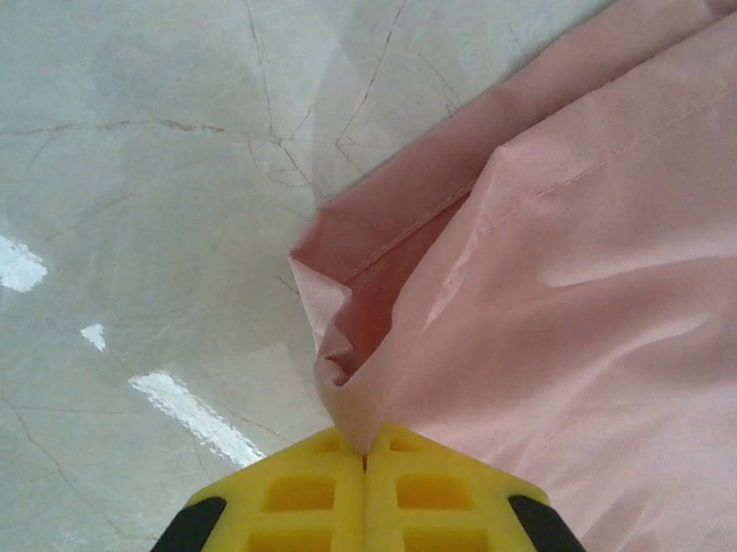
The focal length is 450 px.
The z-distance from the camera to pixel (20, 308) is 9.4 centimeters.
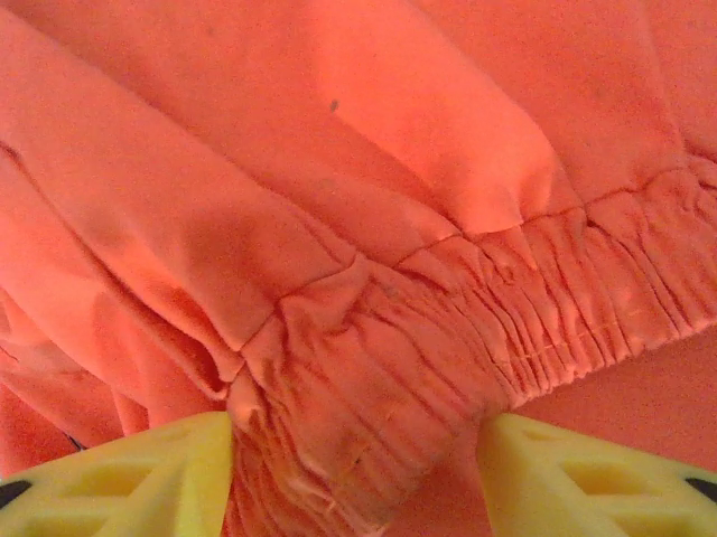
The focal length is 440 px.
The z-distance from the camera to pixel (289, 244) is 9.8 centimeters.
